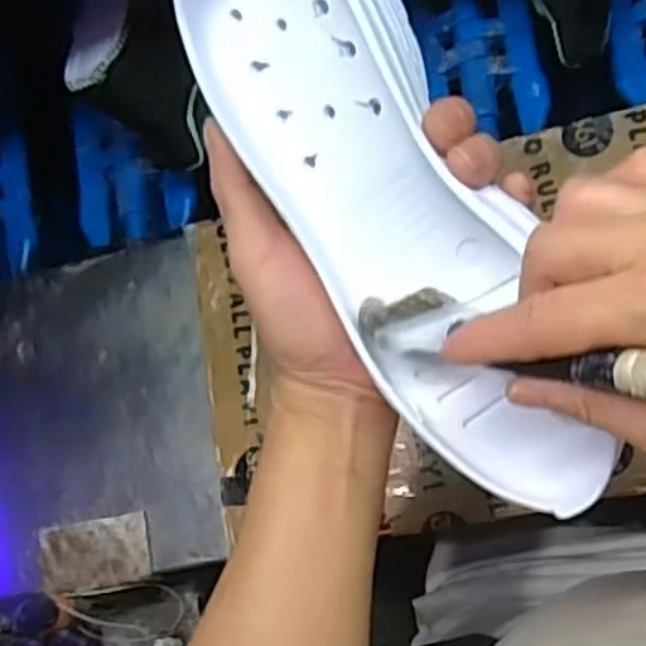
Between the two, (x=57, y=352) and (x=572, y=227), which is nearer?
(x=572, y=227)

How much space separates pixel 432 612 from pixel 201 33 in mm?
399

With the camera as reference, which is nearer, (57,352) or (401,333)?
(401,333)

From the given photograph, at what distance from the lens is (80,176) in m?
0.733

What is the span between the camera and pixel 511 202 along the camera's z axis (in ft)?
1.108

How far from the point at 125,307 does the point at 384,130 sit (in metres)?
0.344

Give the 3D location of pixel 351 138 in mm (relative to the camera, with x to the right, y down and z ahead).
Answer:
(14, -75, 361)

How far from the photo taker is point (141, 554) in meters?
0.591

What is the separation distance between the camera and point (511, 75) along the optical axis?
617mm

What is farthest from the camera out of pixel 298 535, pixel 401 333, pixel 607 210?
pixel 298 535

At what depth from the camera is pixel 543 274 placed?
275 mm

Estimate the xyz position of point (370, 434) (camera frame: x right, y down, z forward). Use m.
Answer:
(0.024, 0.054, 0.390)

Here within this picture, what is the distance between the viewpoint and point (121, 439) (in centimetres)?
62.5

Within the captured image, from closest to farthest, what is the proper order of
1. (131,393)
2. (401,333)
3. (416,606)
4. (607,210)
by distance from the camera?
(607,210) → (401,333) → (416,606) → (131,393)

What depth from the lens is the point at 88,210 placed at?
0.722 meters

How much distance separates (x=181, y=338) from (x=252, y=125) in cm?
28.1

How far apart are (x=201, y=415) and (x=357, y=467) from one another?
242 millimetres

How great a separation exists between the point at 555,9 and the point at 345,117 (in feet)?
0.889

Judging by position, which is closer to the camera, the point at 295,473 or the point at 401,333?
the point at 401,333

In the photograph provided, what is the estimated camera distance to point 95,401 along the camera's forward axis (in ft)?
2.094

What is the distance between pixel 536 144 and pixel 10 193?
0.444 meters

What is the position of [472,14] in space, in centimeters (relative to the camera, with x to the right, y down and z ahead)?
(11.4, -22.2, 63.5)

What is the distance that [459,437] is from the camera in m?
0.352
